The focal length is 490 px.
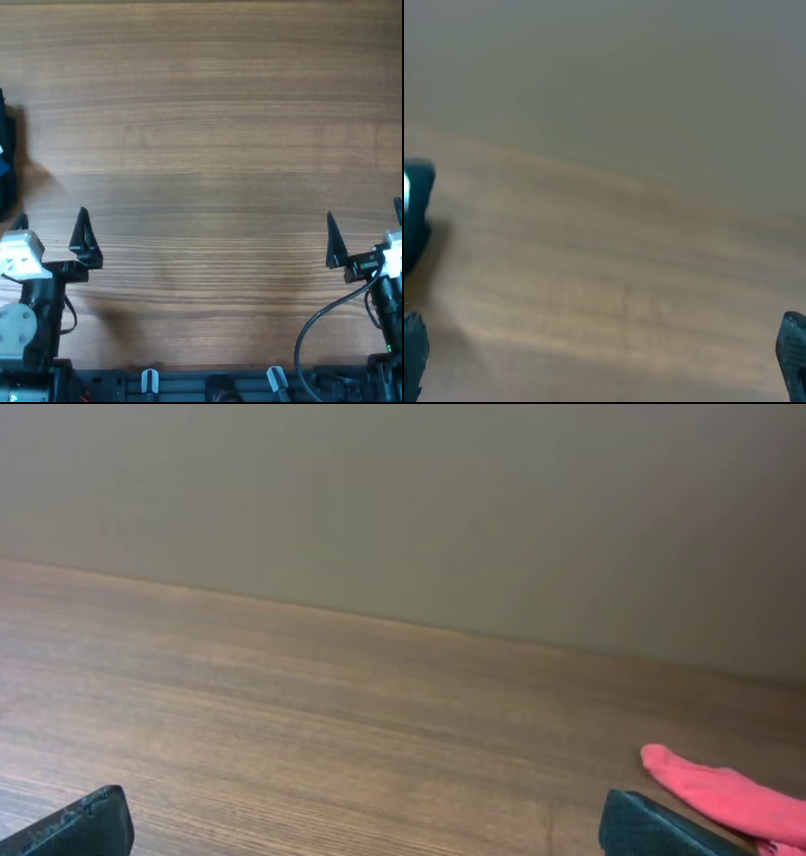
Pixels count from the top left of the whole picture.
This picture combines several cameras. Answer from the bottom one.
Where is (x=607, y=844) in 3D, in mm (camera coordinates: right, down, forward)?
(40, 42, 96)

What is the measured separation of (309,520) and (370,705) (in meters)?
0.26

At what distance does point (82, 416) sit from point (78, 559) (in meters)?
0.20

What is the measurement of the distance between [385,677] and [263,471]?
11.55 inches

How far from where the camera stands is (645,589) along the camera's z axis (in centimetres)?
57.6

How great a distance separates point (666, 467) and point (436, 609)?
0.29m

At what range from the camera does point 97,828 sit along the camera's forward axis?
0.260 ft

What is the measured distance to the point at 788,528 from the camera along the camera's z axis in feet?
1.74

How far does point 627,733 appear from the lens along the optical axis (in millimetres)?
466

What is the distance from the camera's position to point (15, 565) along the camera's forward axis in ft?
2.18

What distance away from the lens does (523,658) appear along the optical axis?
58.1 centimetres

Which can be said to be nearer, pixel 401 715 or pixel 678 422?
pixel 401 715

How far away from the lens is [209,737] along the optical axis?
1.274ft

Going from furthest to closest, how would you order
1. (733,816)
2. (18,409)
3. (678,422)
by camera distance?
(18,409), (678,422), (733,816)

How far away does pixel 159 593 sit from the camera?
638mm

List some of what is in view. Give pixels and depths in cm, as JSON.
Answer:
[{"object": "plain beige wall", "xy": [382, 486], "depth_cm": 56.8}]

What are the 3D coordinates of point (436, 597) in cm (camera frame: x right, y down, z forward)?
(4.2, -4.0, 61.6)

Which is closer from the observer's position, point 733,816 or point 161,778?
point 161,778
